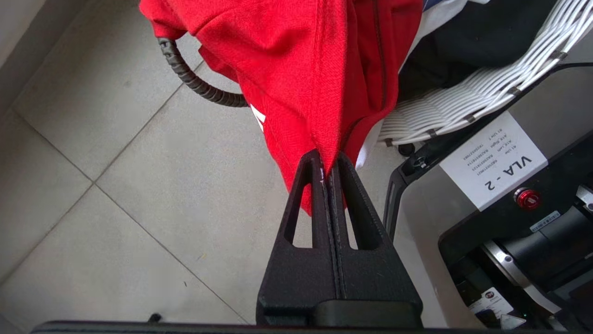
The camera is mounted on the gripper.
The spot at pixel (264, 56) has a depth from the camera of 18.3 cm.
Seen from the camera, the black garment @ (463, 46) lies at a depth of 29.8 cm.
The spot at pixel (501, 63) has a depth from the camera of 30.4 cm.
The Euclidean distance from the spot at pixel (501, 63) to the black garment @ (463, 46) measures 4.5 cm.
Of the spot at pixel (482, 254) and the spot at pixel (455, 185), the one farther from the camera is the spot at pixel (482, 254).
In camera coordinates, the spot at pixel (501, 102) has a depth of 28.3 cm.
